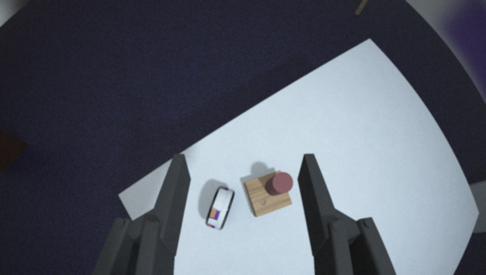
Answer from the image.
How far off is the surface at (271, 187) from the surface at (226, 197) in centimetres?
8 cm
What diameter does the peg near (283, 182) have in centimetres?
4 cm
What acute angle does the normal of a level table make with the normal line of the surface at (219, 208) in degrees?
1 deg
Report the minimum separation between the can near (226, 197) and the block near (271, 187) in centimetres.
3 cm
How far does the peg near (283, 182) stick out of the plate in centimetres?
7 cm
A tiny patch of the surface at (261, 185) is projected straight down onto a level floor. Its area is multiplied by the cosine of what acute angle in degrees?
0 deg
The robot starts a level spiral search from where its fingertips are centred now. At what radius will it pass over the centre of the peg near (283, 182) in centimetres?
10 cm
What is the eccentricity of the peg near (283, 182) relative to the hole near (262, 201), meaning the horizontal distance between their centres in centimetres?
4 cm
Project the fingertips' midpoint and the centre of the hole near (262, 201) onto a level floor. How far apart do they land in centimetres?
7 cm
